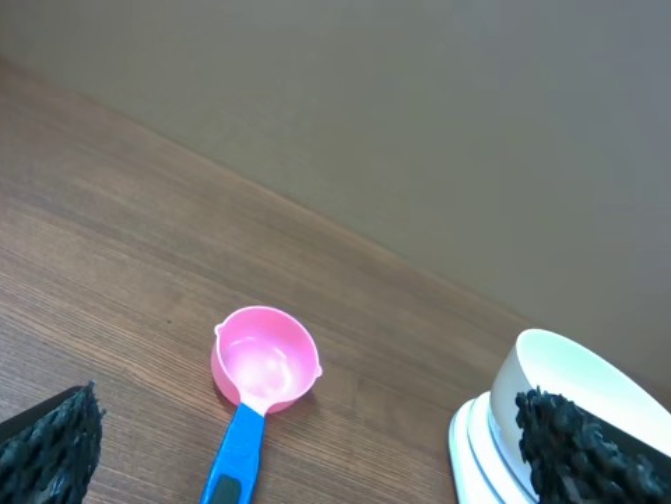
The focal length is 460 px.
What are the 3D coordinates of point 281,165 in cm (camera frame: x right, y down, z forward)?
(-7.3, -11.6, 61.1)

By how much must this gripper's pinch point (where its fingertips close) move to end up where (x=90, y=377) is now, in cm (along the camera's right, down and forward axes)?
(-14.4, 4.2, 17.2)

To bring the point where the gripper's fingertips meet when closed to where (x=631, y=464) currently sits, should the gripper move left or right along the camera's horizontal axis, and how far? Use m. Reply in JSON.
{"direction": "right", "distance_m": 0.048}

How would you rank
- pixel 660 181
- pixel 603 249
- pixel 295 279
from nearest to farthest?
pixel 295 279
pixel 660 181
pixel 603 249

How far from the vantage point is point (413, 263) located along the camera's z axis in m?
0.65

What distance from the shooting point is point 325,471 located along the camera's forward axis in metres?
0.29

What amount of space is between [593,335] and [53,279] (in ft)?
2.29

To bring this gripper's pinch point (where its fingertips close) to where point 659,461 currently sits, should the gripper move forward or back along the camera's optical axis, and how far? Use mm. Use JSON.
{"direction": "back", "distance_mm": 28}

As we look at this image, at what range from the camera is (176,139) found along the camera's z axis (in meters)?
0.61

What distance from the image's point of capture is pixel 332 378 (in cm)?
37.0

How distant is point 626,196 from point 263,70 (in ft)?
1.60

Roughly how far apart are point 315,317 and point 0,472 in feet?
1.20

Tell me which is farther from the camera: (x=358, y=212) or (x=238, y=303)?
(x=358, y=212)

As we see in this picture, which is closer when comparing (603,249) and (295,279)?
(295,279)

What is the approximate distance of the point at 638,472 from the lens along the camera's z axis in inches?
2.63

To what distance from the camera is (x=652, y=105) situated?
1.772 feet

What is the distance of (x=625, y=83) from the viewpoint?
532 mm

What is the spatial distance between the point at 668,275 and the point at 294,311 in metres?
0.54

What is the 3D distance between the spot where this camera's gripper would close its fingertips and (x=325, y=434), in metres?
0.24

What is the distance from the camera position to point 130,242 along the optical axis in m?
0.39

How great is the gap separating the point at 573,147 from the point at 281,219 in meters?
0.37

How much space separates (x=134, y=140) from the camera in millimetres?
544

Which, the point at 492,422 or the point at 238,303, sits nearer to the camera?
the point at 492,422

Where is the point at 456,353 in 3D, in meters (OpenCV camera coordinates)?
(0.132, 0.111, 0.499)

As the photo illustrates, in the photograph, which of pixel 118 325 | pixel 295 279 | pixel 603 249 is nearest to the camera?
pixel 118 325

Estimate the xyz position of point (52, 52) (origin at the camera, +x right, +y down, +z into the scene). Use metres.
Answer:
(-0.365, -0.257, 0.569)

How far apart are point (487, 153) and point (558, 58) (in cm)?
12.9
